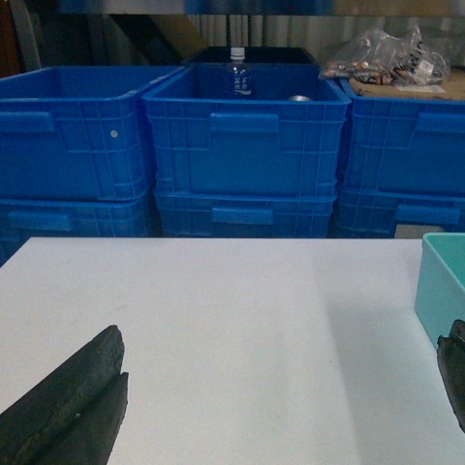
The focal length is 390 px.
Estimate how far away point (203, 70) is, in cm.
92.6
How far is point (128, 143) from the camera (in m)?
0.59
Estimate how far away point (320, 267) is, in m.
0.57
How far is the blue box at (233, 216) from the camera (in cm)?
67.8
